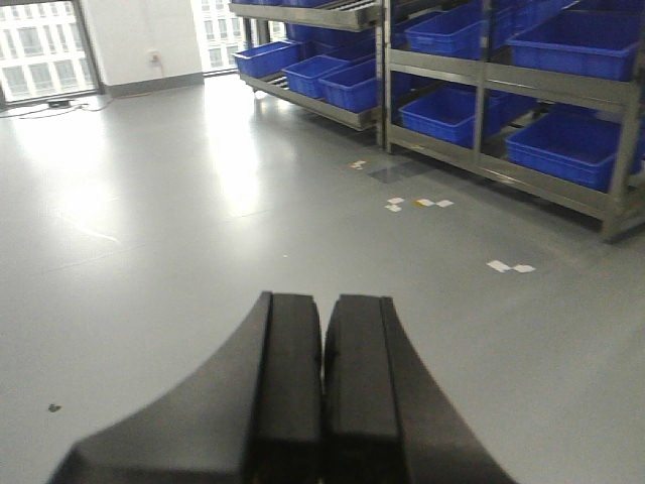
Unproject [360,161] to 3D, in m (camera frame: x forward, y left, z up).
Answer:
(2.755, -0.273, 0.317)

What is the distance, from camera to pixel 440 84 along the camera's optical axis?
2953 millimetres

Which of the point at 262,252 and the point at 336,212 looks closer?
the point at 262,252

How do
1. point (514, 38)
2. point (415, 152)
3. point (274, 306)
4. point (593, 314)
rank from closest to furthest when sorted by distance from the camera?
1. point (274, 306)
2. point (593, 314)
3. point (514, 38)
4. point (415, 152)

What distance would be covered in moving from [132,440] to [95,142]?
3653mm

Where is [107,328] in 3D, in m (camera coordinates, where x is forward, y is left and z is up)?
(1.599, 0.650, -0.349)

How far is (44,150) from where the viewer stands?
330.7 centimetres

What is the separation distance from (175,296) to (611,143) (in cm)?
184.4

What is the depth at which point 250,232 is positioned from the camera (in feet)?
6.922

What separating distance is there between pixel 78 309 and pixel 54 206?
38.37 inches

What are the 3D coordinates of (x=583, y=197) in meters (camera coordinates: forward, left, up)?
(1.958, -1.062, 0.085)

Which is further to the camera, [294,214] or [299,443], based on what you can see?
[294,214]

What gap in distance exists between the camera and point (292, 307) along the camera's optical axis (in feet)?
0.381

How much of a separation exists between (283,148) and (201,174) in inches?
21.85

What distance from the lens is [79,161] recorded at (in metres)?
3.060

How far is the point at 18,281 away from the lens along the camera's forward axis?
6.159ft

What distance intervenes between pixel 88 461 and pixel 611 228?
2103mm

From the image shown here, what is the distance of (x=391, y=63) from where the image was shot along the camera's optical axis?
8.664 ft

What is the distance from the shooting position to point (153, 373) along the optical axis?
1.390 meters

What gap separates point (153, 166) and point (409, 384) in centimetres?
295.2

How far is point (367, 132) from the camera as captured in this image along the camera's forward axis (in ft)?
10.469

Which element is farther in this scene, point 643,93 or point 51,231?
point 51,231

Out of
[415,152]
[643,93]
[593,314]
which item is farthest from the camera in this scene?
[415,152]
